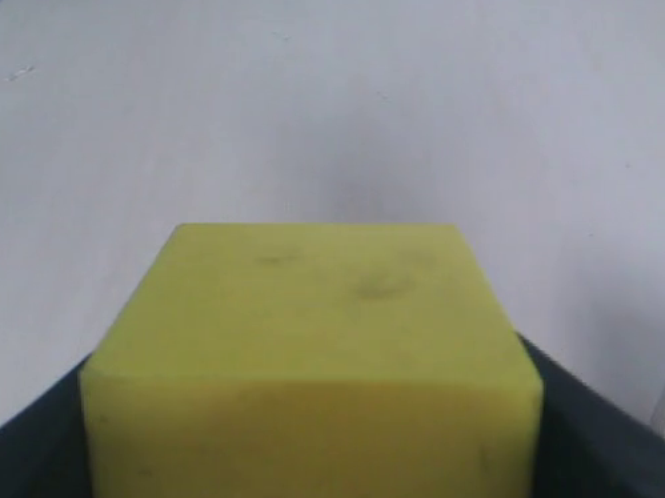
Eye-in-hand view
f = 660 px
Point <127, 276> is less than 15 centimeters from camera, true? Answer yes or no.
no
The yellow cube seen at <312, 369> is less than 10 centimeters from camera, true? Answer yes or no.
yes
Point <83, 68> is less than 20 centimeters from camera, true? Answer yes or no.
no
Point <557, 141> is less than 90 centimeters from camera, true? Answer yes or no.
yes
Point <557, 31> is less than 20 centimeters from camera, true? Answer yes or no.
no
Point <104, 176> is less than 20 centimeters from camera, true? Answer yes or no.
no
